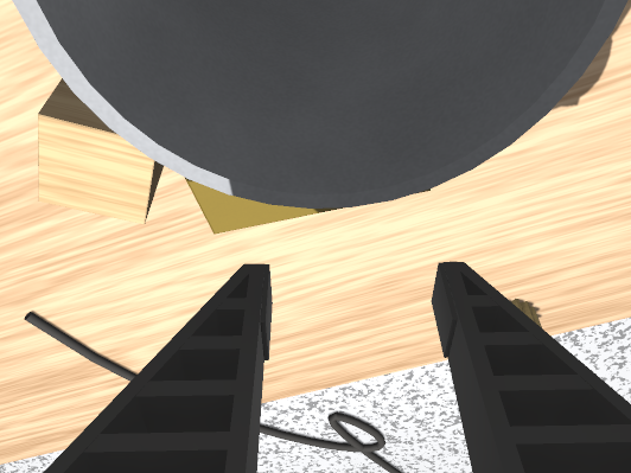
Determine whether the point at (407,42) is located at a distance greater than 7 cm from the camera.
Yes
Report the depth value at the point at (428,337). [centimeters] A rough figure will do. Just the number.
30
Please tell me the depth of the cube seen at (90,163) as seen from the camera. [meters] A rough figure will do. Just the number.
0.18
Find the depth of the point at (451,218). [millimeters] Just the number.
241
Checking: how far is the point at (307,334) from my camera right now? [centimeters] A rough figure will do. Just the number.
29
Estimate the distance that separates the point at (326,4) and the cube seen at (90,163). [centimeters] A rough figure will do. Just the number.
9
